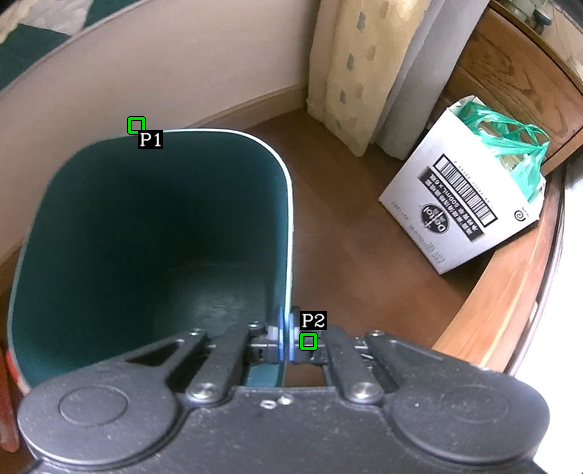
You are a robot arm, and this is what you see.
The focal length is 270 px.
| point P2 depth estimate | 96 millimetres |
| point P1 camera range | 398 millimetres |
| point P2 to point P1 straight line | 481 millimetres |
